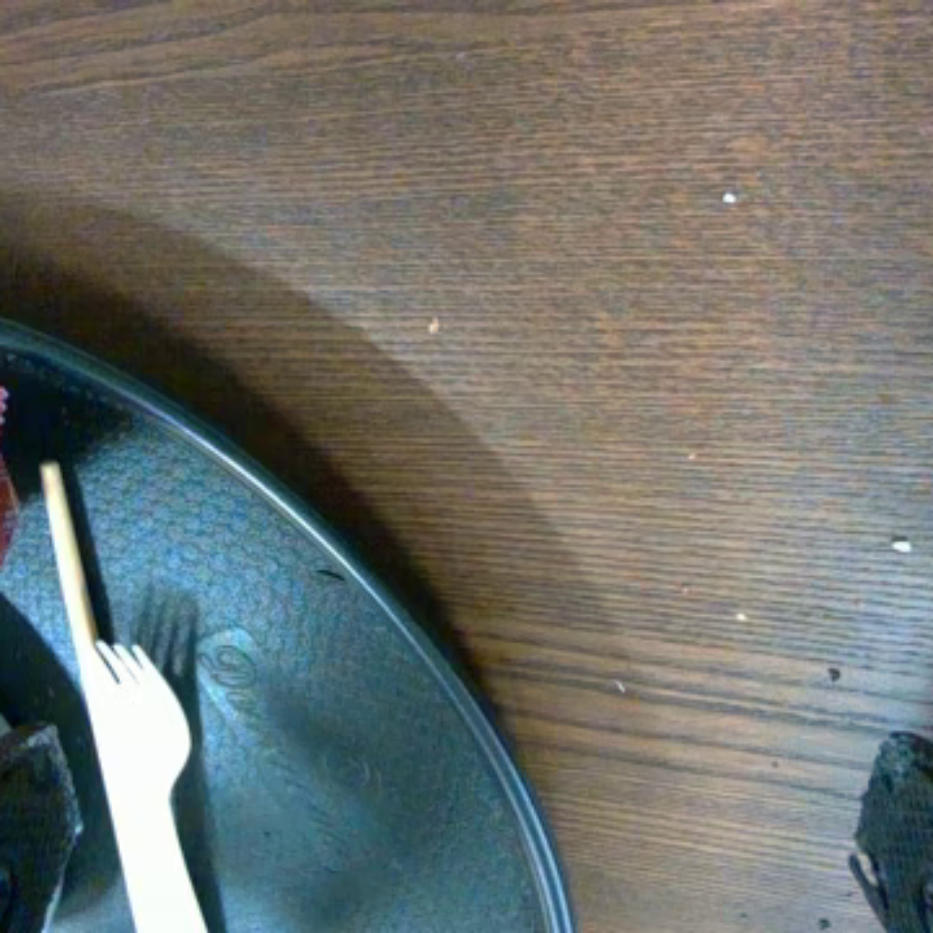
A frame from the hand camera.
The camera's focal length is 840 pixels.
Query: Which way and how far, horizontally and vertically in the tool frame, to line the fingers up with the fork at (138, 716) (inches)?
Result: 3.9 in to the left, then 4.0 in down
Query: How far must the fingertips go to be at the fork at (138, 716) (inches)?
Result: around 7.5 in
